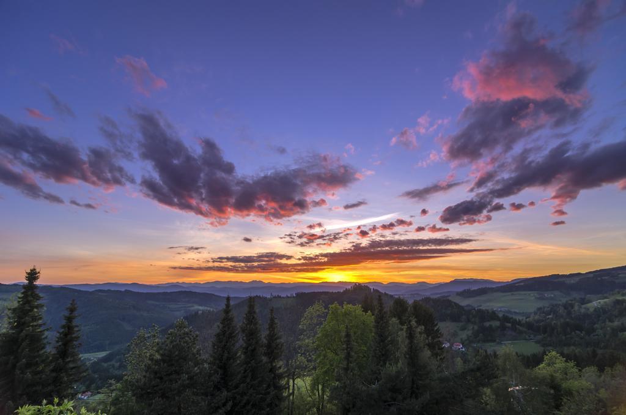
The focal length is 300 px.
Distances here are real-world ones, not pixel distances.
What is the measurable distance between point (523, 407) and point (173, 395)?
34368 millimetres

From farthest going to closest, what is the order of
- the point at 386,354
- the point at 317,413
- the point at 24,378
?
the point at 317,413 > the point at 386,354 > the point at 24,378

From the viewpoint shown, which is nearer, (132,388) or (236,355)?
(132,388)

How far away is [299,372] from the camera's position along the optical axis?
53.1 meters

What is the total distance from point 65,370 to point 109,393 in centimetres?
1420

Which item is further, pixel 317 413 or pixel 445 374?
pixel 317 413

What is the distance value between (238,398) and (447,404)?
23.2 meters

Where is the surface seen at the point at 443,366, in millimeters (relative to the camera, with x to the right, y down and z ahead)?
(17051, 20724, 38594)

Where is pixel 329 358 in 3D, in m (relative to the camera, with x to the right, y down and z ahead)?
(2.53, 22.68, 44.47)

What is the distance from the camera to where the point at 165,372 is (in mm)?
31578

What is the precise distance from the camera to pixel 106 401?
139 ft

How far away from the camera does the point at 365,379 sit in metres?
32.8

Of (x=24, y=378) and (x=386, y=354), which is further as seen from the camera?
(x=386, y=354)

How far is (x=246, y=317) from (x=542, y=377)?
43578mm

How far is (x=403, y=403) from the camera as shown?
1019 inches

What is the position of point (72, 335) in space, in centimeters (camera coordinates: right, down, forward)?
(-2812, 1490, 3453)

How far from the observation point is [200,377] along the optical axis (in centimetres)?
3400

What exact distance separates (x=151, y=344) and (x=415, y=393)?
113 ft

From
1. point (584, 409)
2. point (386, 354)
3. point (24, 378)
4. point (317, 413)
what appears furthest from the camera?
point (317, 413)

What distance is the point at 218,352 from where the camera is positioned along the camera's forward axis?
36.7 metres

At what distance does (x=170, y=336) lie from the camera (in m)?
32.7

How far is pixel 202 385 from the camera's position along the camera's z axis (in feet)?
112

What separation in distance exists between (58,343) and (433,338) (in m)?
60.7
